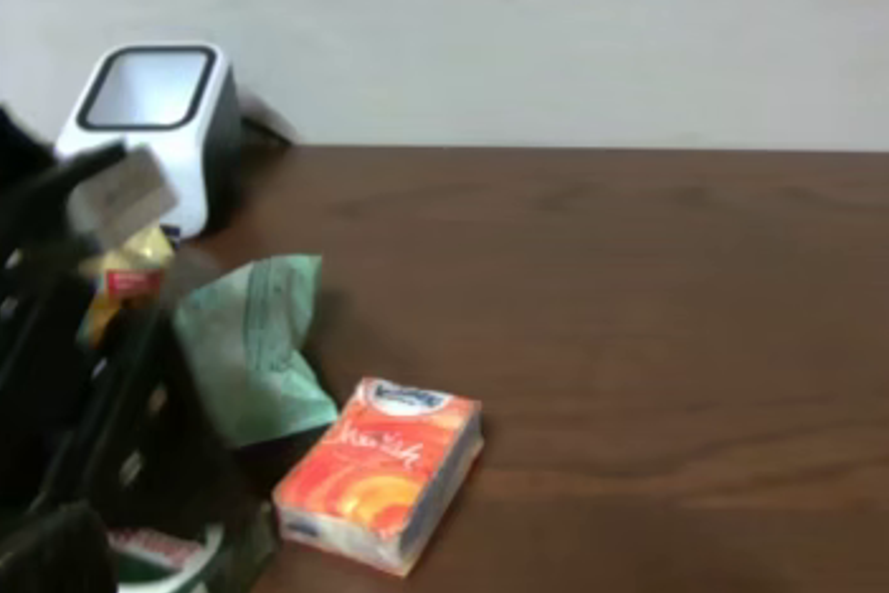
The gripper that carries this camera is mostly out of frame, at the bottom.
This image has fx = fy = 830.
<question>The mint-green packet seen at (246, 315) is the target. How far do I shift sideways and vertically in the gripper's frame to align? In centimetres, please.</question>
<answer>12.2 cm to the left, 9.7 cm down.</answer>
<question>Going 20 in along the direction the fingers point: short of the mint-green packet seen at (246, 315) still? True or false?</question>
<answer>False.</answer>
